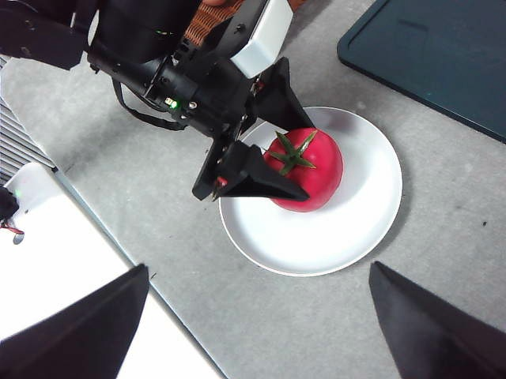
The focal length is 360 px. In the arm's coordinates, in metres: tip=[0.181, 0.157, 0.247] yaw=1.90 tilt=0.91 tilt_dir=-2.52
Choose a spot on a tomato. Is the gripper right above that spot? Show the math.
Tomato: pixel (304, 154)
Going straight down, the gripper lands at: (347, 338)
Error right in the image ~ -0.012 m
Error up in the image ~ 0.146 m
Image right, in the arm's axes = (cos(yaw), sin(yaw)) = (cos(1.90), sin(1.90)) = (-0.323, 0.946)
Image up, in the arm's axes = (-sin(yaw), cos(yaw)) = (-0.946, -0.323)
Move = error right * image right + error up * image up = -0.012 * (-0.323, 0.946) + 0.146 * (-0.946, -0.323) = (-0.134, -0.059) m
Target = tip + move = (0.181, 0.157) + (-0.134, -0.059) = (0.047, 0.098) m
Distance to move = sqrt((-0.134)**2 + (-0.059)**2) = 0.146 m
Lined up (within 0.02 m)? 0.146 >= 0.02, so no
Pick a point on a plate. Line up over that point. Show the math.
Plate: pixel (319, 242)
Going straight down, the gripper lands at: (347, 338)
Error right in the image ~ -0.016 m
Error up in the image ~ 0.086 m
Image right, in the arm's axes = (cos(yaw), sin(yaw)) = (cos(1.90), sin(1.90)) = (-0.323, 0.946)
Image up, in the arm's axes = (-sin(yaw), cos(yaw)) = (-0.946, -0.323)
Move = error right * image right + error up * image up = -0.016 * (-0.323, 0.946) + 0.086 * (-0.946, -0.323) = (-0.076, -0.043) m
Target = tip + move = (0.181, 0.157) + (-0.076, -0.043) = (0.105, 0.114) m
Distance to move = sqrt((-0.076)**2 + (-0.043)**2) = 0.087 m
Lined up to begin with (within 0.02 m)? 0.087 >= 0.02, so no
